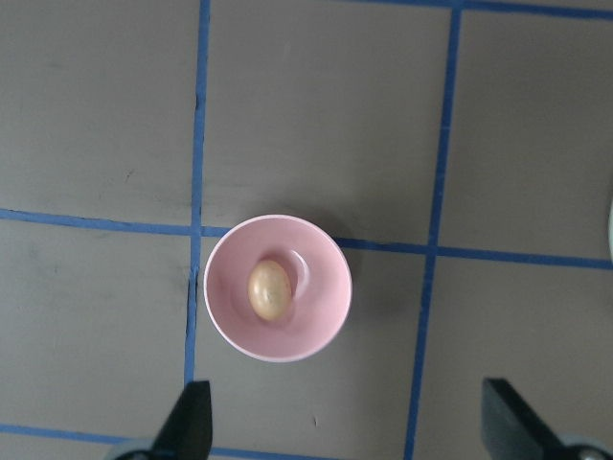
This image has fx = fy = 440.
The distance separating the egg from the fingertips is 29.4 cm.
